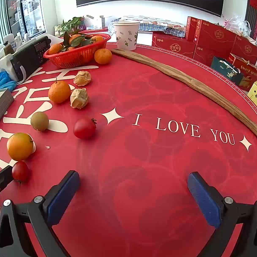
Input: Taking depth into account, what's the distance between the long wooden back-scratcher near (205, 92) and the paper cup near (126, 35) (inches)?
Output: 9.4
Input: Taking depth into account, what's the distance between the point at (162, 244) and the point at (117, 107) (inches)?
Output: 6.4
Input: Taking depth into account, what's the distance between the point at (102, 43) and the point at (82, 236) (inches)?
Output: 12.1
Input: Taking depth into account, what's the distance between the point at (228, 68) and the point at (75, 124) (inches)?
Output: 45.8
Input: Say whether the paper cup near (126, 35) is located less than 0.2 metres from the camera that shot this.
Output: no
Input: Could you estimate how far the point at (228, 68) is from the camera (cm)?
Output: 73.7
